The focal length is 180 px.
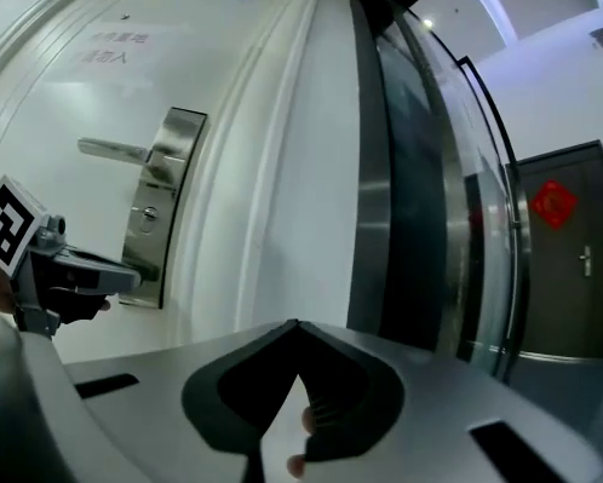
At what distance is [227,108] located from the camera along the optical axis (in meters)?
0.252

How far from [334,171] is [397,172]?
0.383ft

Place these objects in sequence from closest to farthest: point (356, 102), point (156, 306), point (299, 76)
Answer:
1. point (156, 306)
2. point (299, 76)
3. point (356, 102)

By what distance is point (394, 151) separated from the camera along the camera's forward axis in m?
0.303

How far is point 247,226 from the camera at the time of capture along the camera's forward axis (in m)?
0.245

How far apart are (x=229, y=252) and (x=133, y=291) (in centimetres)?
16.0

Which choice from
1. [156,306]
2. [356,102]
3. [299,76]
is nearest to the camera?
[156,306]

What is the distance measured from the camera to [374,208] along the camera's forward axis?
0.310 m

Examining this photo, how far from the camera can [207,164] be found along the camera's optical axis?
0.785ft

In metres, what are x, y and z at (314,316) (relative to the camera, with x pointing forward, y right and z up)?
(0.285, 0.021, -0.122)

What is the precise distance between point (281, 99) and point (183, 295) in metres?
0.355

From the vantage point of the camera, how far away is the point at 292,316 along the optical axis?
0.267 metres

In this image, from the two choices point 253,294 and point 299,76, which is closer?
point 253,294

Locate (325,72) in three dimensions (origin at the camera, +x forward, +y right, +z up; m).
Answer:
(0.336, 0.058, 0.402)

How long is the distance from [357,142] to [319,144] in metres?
0.108

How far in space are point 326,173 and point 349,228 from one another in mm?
107

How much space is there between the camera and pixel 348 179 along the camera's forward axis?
335 mm

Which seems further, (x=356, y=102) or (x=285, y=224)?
(x=356, y=102)

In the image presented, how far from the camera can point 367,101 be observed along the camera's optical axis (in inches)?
13.95

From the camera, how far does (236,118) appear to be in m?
0.253

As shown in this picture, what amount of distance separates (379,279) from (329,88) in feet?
1.357

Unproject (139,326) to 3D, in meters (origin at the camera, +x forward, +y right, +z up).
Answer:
(0.203, -0.236, -0.127)

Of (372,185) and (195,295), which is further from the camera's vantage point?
(372,185)
